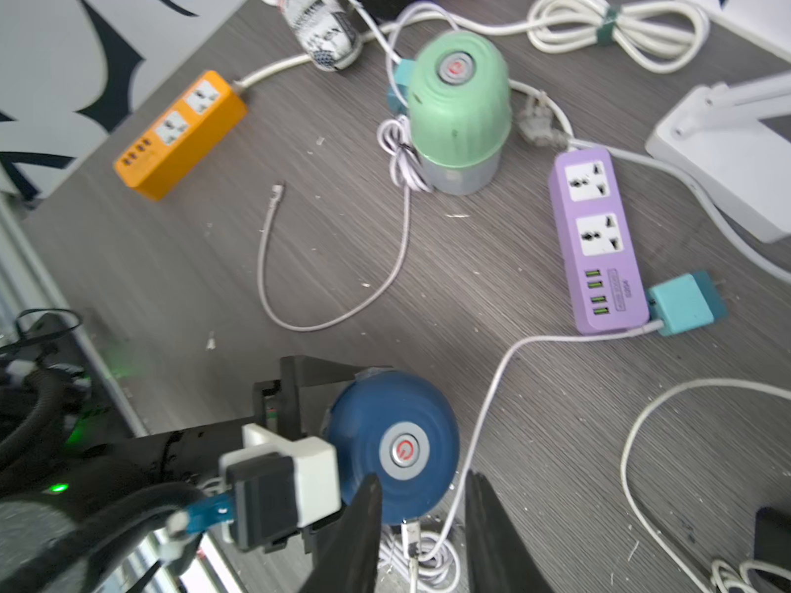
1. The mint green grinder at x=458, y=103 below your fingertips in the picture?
No.
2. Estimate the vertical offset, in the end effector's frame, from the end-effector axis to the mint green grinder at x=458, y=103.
Up by 10.0 centimeters.
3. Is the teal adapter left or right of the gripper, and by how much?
Right by 20.9 centimeters.
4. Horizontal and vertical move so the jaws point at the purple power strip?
Right by 14.5 centimeters, up by 0.3 centimeters.
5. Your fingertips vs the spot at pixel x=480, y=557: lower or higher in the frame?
Higher.
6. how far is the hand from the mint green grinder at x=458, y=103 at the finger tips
24.2 centimeters.
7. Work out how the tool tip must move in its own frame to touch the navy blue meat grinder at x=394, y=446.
Left by 2.4 centimeters, down by 8.7 centimeters, forward by 9.0 centimeters.
